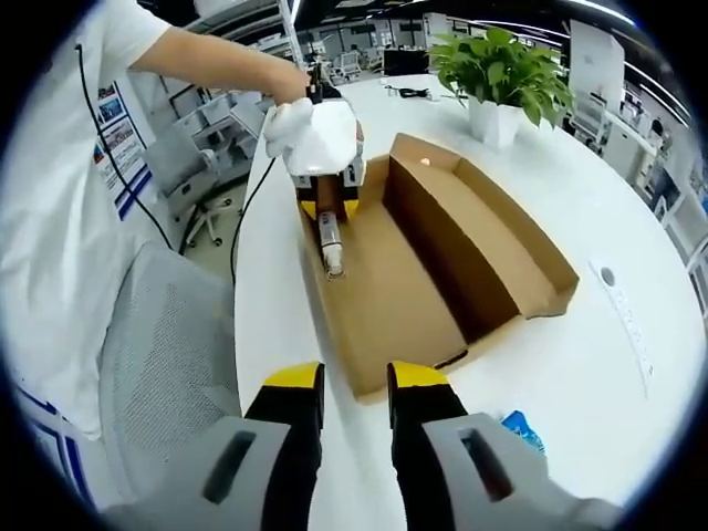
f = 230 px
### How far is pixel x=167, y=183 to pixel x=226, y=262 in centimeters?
107.3 centimetres

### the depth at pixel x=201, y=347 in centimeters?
24.7 centimetres

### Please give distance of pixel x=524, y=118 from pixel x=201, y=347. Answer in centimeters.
117.0 centimetres

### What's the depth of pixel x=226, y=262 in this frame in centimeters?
150.9 centimetres

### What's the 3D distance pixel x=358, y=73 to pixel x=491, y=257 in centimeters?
586.3 centimetres

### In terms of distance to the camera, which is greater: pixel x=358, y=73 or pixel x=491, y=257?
Pixel x=358, y=73

